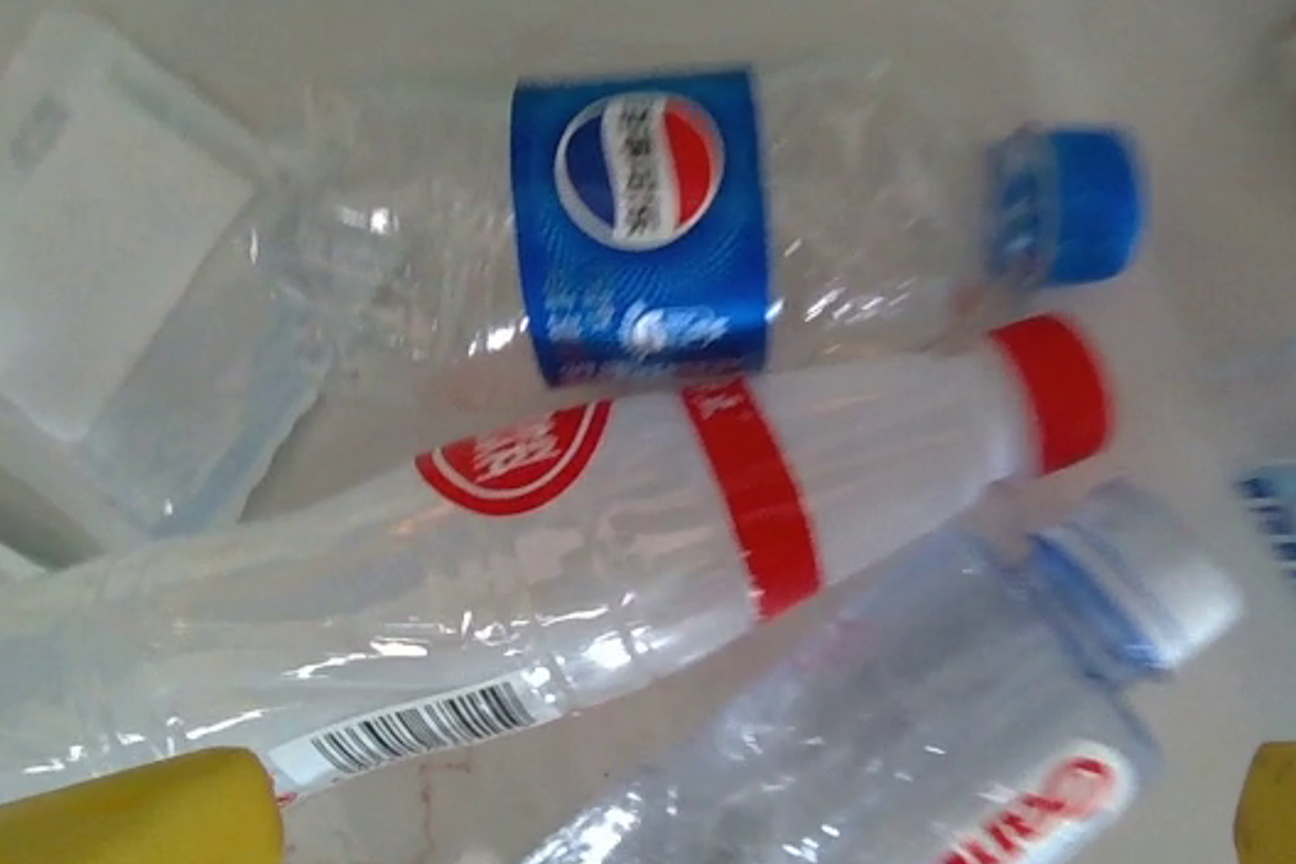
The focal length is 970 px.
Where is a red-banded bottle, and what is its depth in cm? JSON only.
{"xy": [762, 501], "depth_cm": 16.3}
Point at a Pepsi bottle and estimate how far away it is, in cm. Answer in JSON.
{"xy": [639, 219], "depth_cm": 15.5}
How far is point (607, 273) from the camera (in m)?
0.158
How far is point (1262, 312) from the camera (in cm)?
20.1
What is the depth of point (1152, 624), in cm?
15.9
